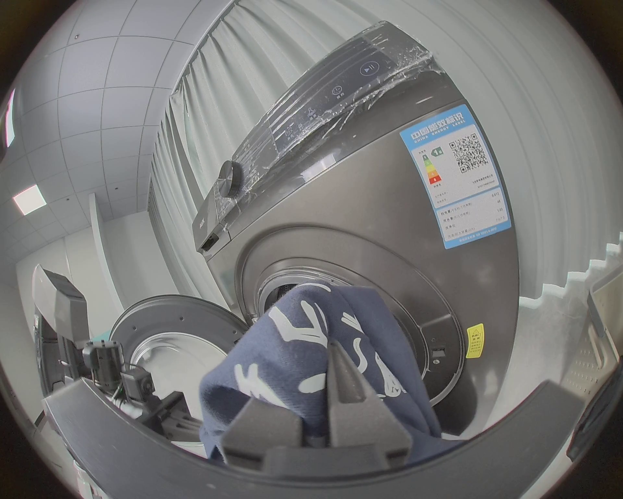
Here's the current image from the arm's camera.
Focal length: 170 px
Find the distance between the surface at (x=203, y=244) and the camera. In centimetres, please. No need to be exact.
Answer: ~38 cm.
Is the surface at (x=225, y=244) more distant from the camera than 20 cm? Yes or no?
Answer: Yes.
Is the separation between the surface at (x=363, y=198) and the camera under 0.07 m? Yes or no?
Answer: No.
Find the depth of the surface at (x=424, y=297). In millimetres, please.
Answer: ~155 mm.
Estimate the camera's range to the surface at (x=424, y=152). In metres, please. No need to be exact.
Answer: ~0.11 m.
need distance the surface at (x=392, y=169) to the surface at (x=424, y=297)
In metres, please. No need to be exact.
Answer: ~0.13 m.
